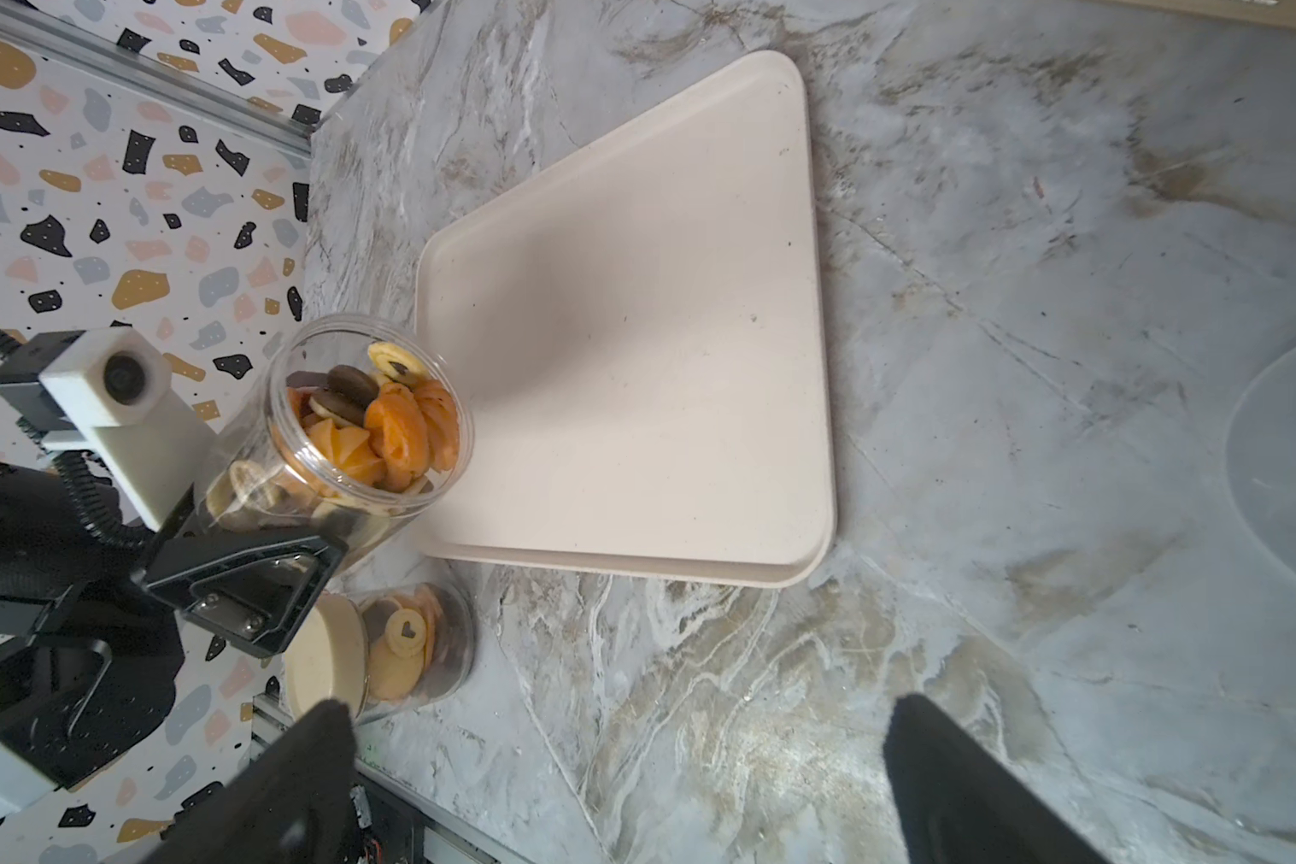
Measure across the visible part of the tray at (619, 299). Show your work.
Actual size ≈ 27.1 cm
Edge pixels: (623, 573), (631, 121)
Apparent size = sqrt((631 - 623)^2 + (573 - 121)^2) = 452 px
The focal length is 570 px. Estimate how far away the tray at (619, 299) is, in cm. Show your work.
Distance = focal length * actual size / apparent size = 570 * 27.1 / 452 = 34.2 cm
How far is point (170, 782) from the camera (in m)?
0.676
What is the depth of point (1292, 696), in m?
0.177
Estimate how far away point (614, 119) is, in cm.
40.1
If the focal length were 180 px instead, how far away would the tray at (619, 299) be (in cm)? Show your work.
Distance = focal length * actual size / apparent size = 180 * 27.1 / 452 = 10.8 cm
